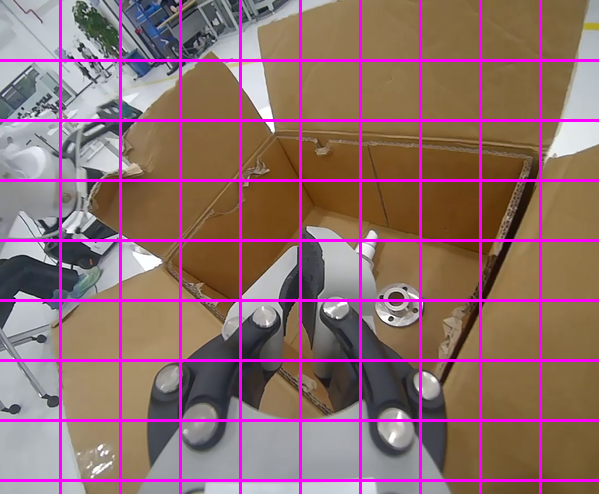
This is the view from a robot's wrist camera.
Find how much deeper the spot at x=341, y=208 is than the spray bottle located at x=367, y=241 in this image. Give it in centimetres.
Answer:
5.4 cm
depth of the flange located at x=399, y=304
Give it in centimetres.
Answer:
32.0 cm
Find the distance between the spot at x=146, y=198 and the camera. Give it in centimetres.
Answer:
27.9 cm
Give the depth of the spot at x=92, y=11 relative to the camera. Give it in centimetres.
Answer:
436.5 cm
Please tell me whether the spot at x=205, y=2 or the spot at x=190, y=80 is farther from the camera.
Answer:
the spot at x=205, y=2
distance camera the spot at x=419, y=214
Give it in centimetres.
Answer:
31.3 cm
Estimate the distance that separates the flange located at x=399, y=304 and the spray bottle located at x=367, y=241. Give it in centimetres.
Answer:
9.5 cm
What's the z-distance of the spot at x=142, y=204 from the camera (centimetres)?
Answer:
27.7 cm
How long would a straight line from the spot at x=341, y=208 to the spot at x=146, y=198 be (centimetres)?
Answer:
26.8 cm
